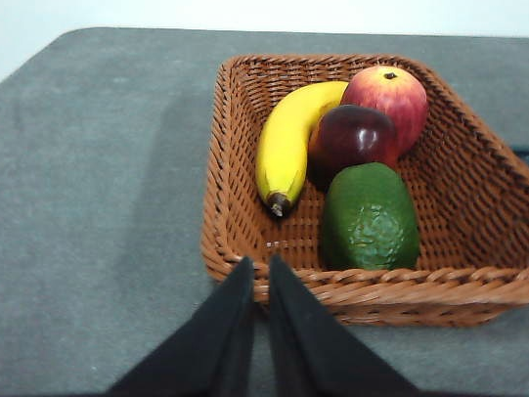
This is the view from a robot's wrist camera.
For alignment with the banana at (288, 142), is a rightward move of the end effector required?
yes

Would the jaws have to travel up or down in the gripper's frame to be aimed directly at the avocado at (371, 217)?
down

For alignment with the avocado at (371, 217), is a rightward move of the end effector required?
yes

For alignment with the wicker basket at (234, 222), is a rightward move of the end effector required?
no

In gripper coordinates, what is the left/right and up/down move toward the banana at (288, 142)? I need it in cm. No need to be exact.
right: 2 centimeters; down: 3 centimeters

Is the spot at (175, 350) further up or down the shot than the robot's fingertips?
down

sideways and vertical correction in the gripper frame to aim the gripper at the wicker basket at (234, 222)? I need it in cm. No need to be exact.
left: 2 centimeters; down: 4 centimeters

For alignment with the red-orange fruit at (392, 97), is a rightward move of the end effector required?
yes

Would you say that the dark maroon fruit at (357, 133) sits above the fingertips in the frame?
yes

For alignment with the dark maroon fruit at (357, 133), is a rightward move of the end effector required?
yes

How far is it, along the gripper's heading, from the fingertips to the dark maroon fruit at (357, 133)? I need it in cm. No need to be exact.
18 centimeters

